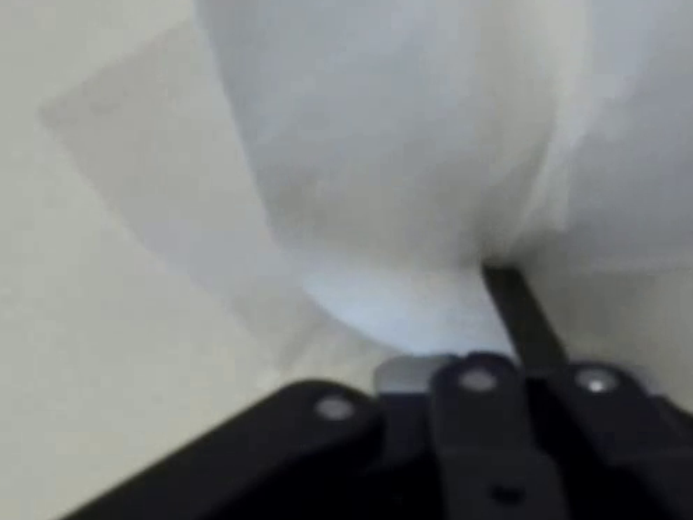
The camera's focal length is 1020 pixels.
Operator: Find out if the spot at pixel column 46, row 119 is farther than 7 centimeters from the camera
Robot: Yes.
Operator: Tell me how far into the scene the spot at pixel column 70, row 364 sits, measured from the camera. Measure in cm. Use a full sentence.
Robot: From where the picture was taken, the spot at pixel column 70, row 364 is about 18.4 centimeters away.
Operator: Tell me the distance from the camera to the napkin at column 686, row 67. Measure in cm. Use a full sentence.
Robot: Judging by eye, the napkin at column 686, row 67 is 16.1 centimeters from the camera.
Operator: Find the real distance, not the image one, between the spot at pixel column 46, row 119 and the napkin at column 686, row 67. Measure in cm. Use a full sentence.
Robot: The distance from the spot at pixel column 46, row 119 to the napkin at column 686, row 67 is 10.4 centimeters.
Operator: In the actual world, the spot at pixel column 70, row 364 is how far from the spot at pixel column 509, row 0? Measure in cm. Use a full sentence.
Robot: The distance from the spot at pixel column 70, row 364 to the spot at pixel column 509, row 0 is 9.9 centimeters.
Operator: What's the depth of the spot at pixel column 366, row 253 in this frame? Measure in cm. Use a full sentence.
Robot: The camera sees the spot at pixel column 366, row 253 at a depth of 17.1 centimeters.
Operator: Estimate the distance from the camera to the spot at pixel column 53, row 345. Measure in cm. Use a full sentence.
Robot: The range from the camera to the spot at pixel column 53, row 345 is 18.3 centimeters.
